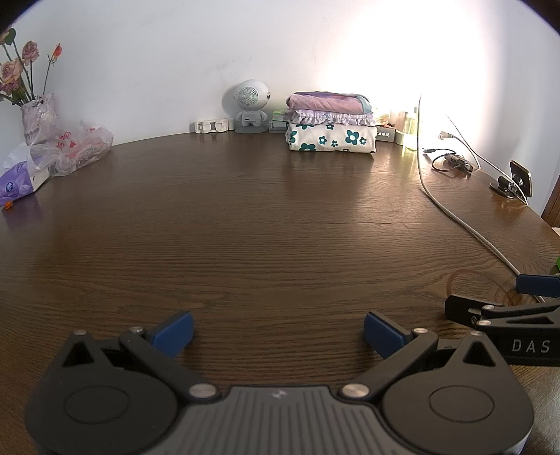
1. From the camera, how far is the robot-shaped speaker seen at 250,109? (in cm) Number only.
54.4
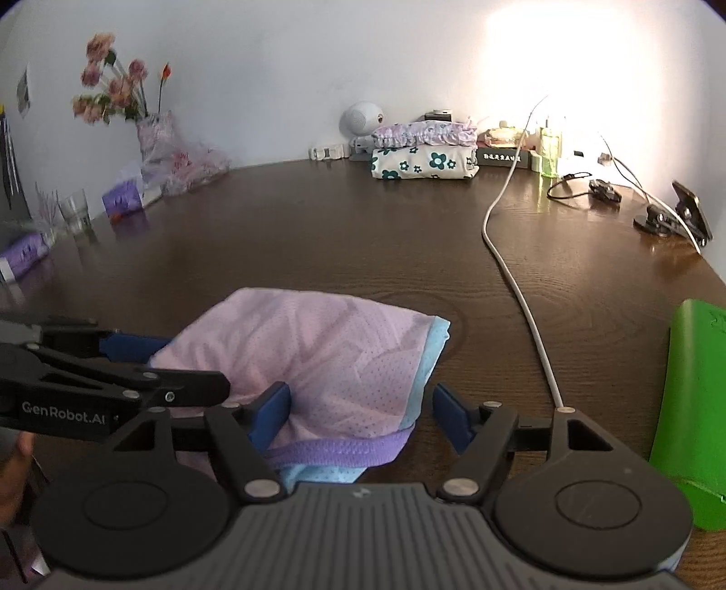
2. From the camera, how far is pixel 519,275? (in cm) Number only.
25.7
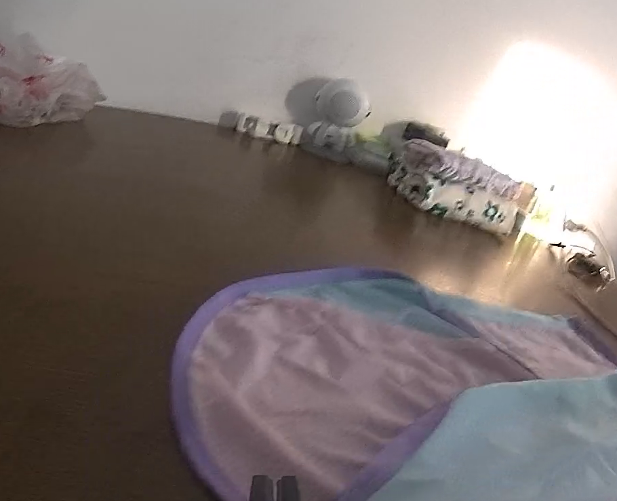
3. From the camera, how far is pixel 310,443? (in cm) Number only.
20.0
